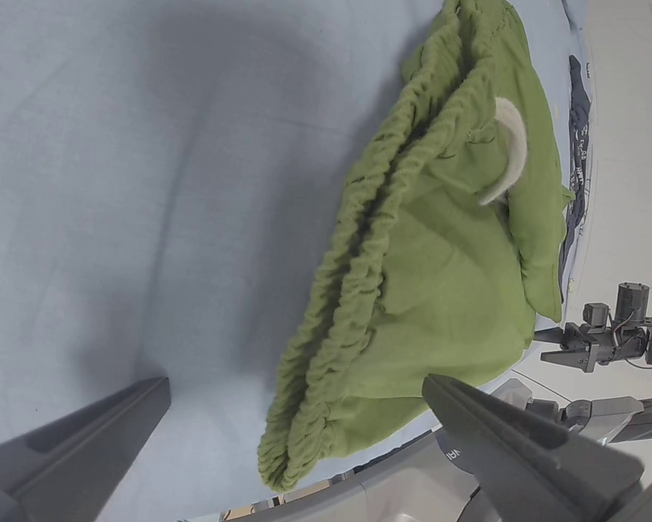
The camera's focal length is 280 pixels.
Q1. Estimate the camera's range to the spot at x=237, y=216. I need it in cm. Roughly is fine. Just the number.
A1. 9

Q2. Find which of the spot at x=354, y=80 and the spot at x=199, y=146 lies farther from the camera.
A2. spot at x=354, y=80

Q3. Q: distance between the spot at x=354, y=80 and the spot at x=243, y=436 (cm)? Roughly is fine. Just the number.
A3. 17

Q4. how far is the spot at x=165, y=443 from the spot at x=237, y=216 in real life
I need it in cm. Roughly is fine. Just the number.
A4. 10

